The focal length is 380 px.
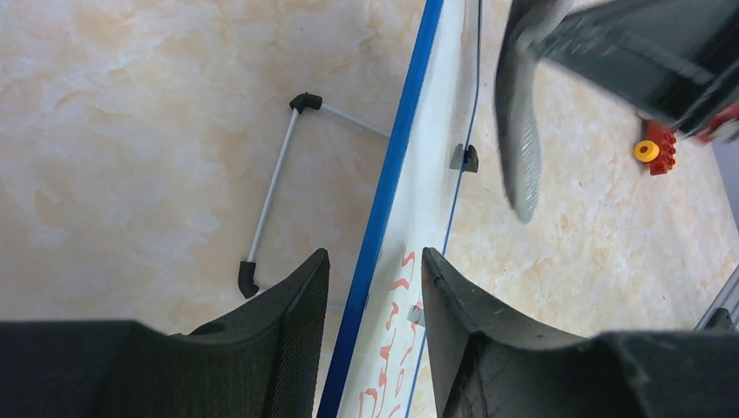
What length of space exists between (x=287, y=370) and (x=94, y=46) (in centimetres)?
26.0

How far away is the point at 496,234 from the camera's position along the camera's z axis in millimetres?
384

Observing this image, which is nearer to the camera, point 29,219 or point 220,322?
point 220,322

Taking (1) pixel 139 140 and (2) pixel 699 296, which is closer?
(1) pixel 139 140

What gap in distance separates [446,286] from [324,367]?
0.726 ft

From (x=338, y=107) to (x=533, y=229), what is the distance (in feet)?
0.823

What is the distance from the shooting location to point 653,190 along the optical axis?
540 millimetres

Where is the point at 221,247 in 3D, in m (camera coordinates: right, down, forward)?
(-0.106, 0.027, 0.259)

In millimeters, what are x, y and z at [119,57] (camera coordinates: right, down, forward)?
(-164, -97, 238)

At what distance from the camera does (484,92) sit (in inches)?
15.38

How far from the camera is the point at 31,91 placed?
8.50 inches

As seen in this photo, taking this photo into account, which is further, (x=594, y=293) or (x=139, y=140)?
(x=594, y=293)

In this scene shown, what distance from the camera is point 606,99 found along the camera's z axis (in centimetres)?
49.8

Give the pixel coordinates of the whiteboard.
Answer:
(418, 174)

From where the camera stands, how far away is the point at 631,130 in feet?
1.714

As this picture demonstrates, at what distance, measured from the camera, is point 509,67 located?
19.1cm

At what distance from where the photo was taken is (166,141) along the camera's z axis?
9.73 inches

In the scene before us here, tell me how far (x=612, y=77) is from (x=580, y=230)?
0.312m
